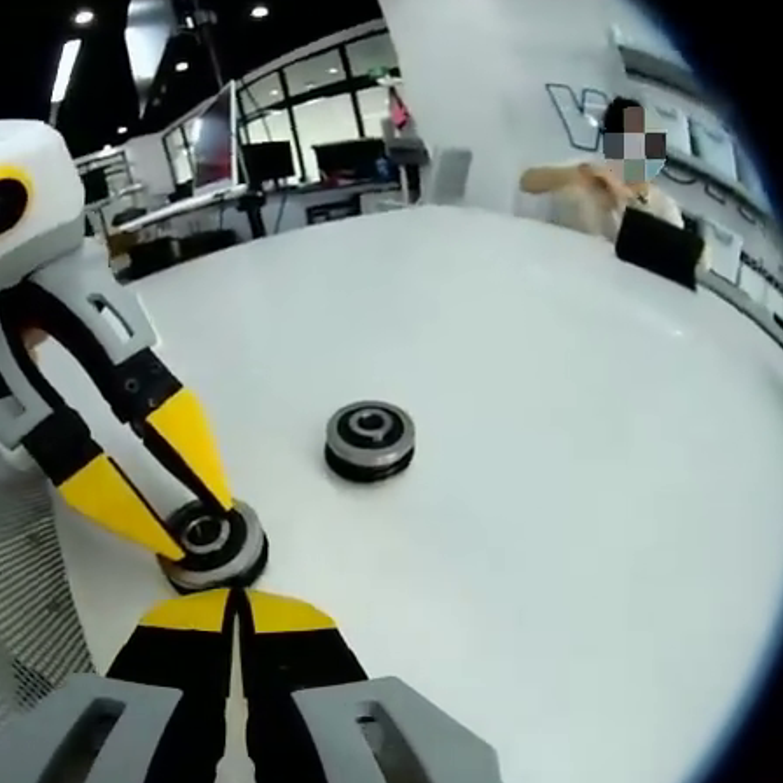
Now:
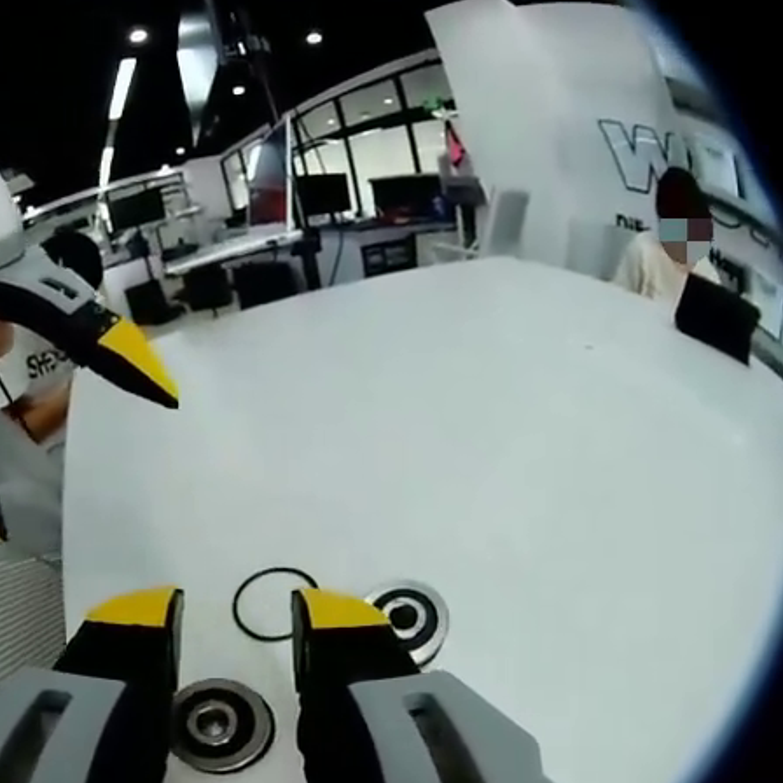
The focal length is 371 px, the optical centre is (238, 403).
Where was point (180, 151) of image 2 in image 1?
[122, 130]
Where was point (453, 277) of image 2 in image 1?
[400, 221]
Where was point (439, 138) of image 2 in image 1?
[383, 105]
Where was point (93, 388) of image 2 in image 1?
hidden
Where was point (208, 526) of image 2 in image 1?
hidden
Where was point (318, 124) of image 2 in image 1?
[262, 95]
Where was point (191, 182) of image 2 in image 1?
[133, 160]
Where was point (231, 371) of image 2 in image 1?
[189, 302]
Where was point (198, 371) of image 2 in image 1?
[158, 306]
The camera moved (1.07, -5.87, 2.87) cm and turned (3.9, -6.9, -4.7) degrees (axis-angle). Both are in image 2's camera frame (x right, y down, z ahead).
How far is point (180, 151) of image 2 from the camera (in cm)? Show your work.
Match in image 1: (122, 130)
Lens distortion: too large to triangulate
Estimated depth ~ 384.9 cm
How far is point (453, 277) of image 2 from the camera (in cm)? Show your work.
Match in image 1: (400, 221)
Lens distortion: too large to triangulate
Estimated depth ~ 63.2 cm
